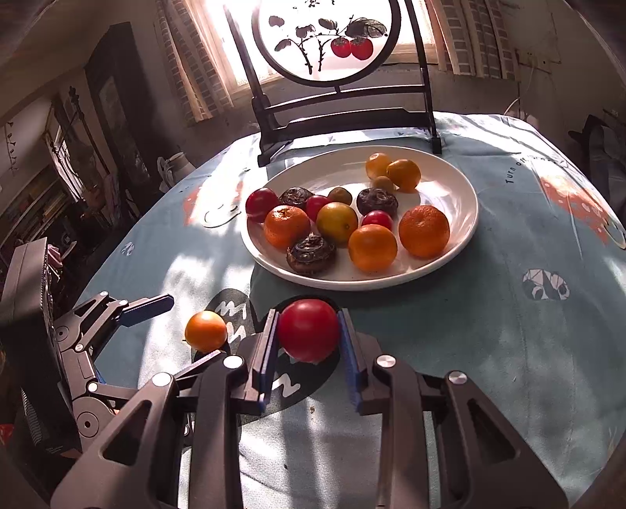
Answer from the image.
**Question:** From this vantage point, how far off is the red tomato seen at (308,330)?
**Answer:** 0.101 m

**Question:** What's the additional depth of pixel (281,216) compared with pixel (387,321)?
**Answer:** 0.054 m

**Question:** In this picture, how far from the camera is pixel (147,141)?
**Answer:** 1.207 m

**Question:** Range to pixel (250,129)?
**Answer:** 1.050 m

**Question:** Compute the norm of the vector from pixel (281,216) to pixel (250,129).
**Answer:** 1.049 m

